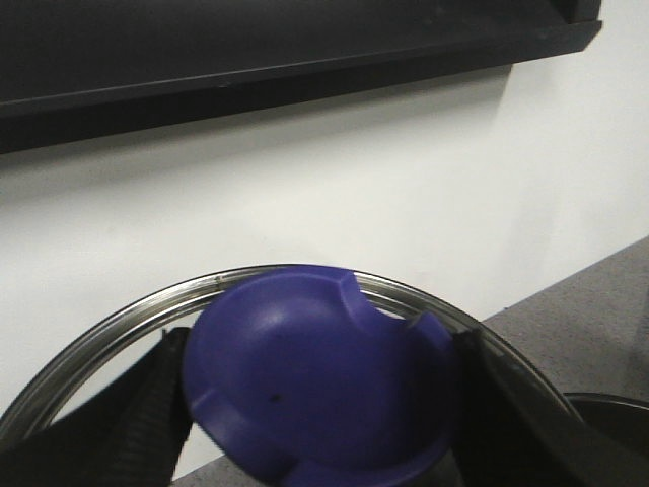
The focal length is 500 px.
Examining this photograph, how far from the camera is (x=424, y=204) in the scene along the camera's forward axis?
1.499 ft

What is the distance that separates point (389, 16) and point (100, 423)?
29.4cm

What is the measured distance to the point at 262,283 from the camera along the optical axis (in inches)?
5.12

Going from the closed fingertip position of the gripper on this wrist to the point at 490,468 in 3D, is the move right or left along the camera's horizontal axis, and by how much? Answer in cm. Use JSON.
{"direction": "right", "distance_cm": 2.9}

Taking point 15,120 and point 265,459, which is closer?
point 265,459

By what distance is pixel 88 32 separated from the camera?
224mm

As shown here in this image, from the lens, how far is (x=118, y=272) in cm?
31.9

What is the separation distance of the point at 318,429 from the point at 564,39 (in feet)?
1.253

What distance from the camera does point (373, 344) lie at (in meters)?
0.124

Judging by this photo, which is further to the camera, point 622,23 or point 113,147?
point 622,23

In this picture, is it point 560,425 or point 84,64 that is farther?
point 84,64

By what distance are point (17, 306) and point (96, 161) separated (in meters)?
0.096

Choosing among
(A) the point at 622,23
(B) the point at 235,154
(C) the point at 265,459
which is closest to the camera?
(C) the point at 265,459

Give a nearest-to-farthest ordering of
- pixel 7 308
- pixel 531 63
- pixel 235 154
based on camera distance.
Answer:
1. pixel 7 308
2. pixel 235 154
3. pixel 531 63

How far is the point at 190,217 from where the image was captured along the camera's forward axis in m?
0.334

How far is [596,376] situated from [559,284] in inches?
6.28

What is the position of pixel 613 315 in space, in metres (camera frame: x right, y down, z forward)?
(0.329, 0.105, 0.578)

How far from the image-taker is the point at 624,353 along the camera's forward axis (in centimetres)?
52.4

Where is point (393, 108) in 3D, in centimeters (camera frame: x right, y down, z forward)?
(5.5, -9.2, 40.0)

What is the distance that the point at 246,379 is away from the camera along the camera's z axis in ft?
0.368

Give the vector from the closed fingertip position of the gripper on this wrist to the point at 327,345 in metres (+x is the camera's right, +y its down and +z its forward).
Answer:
(0.001, -0.003, 0.007)

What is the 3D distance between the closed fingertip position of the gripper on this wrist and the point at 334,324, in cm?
1.4

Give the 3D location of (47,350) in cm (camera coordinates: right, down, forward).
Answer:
(-17.1, 7.8, 31.0)

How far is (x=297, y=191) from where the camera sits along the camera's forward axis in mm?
375

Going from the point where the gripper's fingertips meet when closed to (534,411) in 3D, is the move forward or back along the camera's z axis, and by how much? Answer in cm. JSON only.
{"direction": "back", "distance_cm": 3.6}

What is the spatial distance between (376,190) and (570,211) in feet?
1.009

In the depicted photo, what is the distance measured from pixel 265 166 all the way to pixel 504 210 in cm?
29.0
